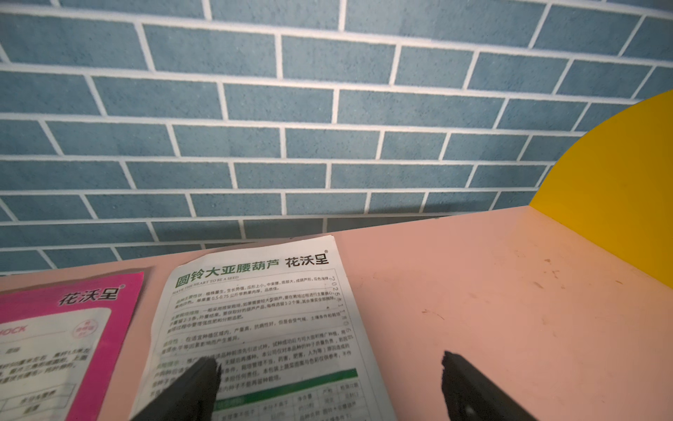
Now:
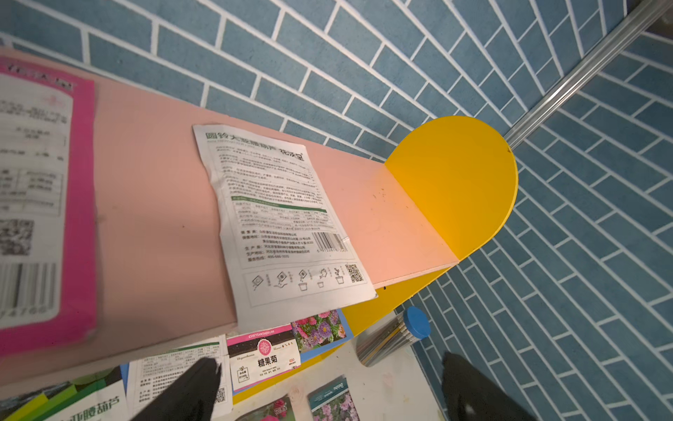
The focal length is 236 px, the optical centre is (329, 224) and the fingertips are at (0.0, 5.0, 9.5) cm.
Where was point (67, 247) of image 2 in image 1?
out of view
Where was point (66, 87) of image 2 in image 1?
[111, 296]
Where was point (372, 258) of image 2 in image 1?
out of view
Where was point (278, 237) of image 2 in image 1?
out of view
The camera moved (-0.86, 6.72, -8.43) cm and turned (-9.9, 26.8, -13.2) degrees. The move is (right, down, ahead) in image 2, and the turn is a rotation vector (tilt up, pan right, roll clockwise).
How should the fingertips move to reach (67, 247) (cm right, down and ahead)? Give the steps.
Match in image 1: out of view, so can't triangulate
Depth ~ 10.1 cm
Right of the camera ~ -11.2 cm
Down from the camera ~ 0.8 cm
From the fingertips = (right, down, depth) - fingertips = (-11.2, 0.8, 10.1) - (0.0, 5.0, 9.5) = (-11.2, -4.2, 0.6) cm
Between the fingers? no
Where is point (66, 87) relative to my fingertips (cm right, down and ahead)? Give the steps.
Match in image 1: (111, 296)
Lens distortion: small
With the camera's turn undone = (111, 296) rotated by (9.9, -26.8, 13.2) degrees = (-307, 180)
Shift in x = -307 - 66 = -373 px
Pixels from centre = -307 - 329 = -636 px
Depth = (focal length * move right - pixels from centre * move ahead) / shift = (236 * (-0.86) - (-636) * (-8.43)) / (-373) = (-202.96 - 5361.48) / (-373) = -5564.44 / (-373) = 14.9 cm
Right of the camera ~ -16.5 cm
Down from the camera ~ -8.2 cm
From the fingertips = (right, down, depth) - fingertips = (-16.5, -8.2, 14.9) - (0.0, 5.0, 9.5) = (-16.5, -13.2, 5.4) cm
Between the fingers? no
